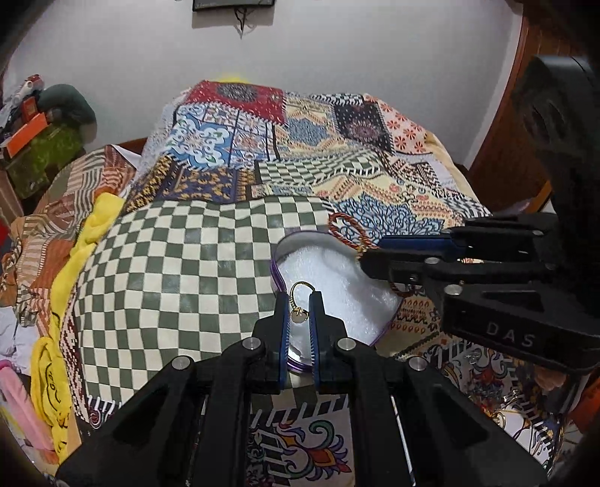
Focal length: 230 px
Between pixel (259, 339) and pixel (459, 189), the one lying at greater depth is pixel (459, 189).
Straight-line distance, pixel (360, 277) to pixel (259, 339): 10.4 cm.
The Euclidean distance from pixel (459, 189) to pixel (303, 233) measures 48.0 cm.
